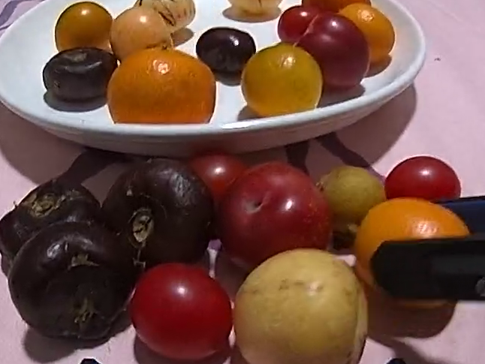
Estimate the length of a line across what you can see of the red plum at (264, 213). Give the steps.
Real size ~ 3.6 cm
Edge pixels: (218, 225), (326, 198)
Size in pixels = sqrt((326 - 218)**2 + (225 - 198)**2) = 111 px
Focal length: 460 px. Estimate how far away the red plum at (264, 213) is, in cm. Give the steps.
Depth = focal length * real size / size in pixels = 460 * 3.6 / 111 = 14.9 cm
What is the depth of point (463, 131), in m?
0.22
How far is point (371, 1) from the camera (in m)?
0.28
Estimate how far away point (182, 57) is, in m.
0.18
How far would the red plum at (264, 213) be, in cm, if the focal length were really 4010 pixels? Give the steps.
Depth = focal length * real size / size in pixels = 4010 * 3.6 / 111 = 130.1 cm
